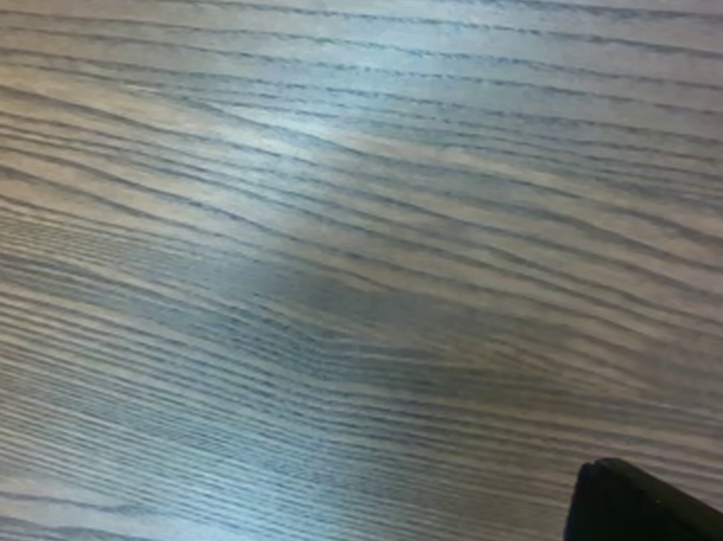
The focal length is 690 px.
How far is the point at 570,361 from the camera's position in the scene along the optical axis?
0.26m

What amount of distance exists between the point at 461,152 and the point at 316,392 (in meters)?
0.10

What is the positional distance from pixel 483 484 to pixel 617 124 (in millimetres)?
136

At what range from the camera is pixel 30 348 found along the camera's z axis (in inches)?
10.30

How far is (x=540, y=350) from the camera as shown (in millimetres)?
259

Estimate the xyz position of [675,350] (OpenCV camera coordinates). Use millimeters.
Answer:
(105, 27, 258)

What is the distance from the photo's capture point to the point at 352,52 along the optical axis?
0.787 feet

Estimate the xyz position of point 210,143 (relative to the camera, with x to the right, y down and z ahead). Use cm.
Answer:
(-5.5, -4.6, 24.6)

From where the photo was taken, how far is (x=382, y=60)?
0.789 ft

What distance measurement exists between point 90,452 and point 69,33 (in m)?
0.17

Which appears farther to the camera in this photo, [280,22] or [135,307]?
[135,307]

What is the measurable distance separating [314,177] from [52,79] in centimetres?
10.5

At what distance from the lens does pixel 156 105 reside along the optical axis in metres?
0.24

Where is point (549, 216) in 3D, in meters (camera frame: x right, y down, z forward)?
(0.063, -0.019, 0.250)

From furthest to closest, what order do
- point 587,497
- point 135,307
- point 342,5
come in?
point 135,307 > point 342,5 > point 587,497

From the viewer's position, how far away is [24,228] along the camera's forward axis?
0.829 ft

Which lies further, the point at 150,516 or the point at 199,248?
the point at 150,516

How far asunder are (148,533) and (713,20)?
27.6cm

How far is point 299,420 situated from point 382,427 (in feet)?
0.10

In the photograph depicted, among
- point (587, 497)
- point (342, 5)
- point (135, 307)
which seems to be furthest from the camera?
point (135, 307)

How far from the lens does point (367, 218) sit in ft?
0.82

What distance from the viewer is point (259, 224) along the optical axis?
25.1 centimetres

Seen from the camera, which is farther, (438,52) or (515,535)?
(515,535)
